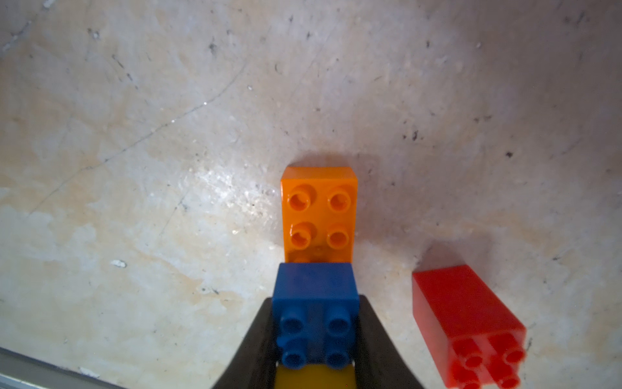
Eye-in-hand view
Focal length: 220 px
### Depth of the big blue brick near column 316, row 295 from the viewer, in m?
Approximately 0.080 m.

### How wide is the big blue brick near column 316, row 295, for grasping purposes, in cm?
Probably around 3.1 cm.

